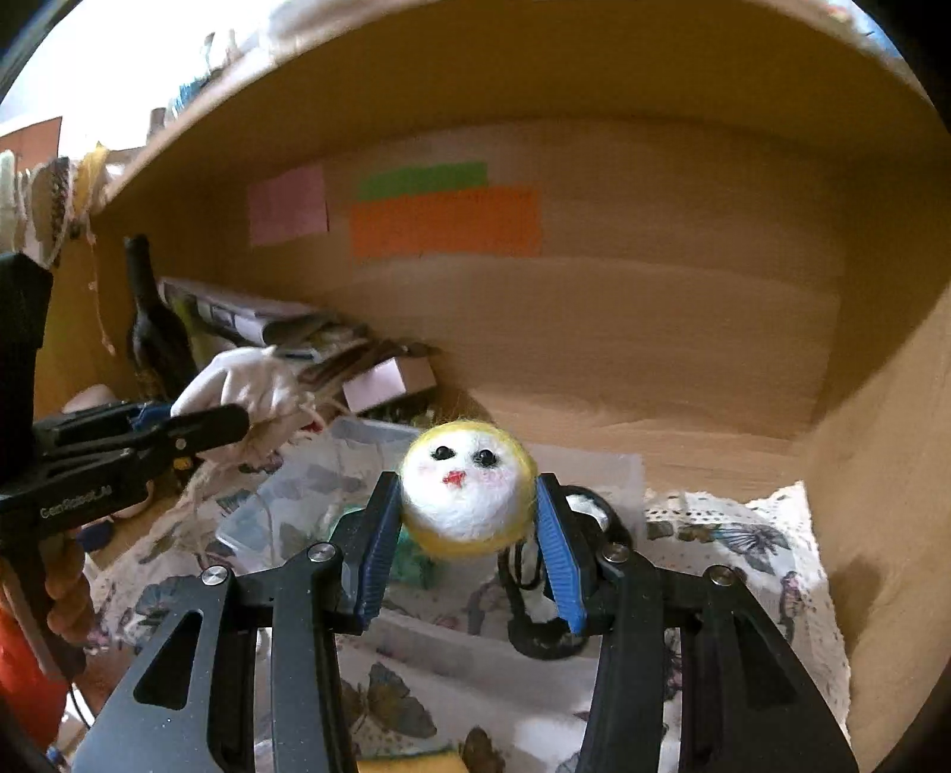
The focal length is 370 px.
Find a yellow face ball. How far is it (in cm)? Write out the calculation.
Position in the image: (467, 476)
Edge pixels: (401, 493), (535, 482)
Size in pixels = √((535 − 401)² + (493 − 482)²) = 134 px
Physical size ≈ 4.1 cm
Depth = focal length × physical size ÷ size in pixels = 370 × 4.1 ÷ 134 = 11.3 cm
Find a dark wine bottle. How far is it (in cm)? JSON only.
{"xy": [160, 352], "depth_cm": 25.7}
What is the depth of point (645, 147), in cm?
22.9
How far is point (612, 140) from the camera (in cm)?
23.7
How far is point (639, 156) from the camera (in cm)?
23.5
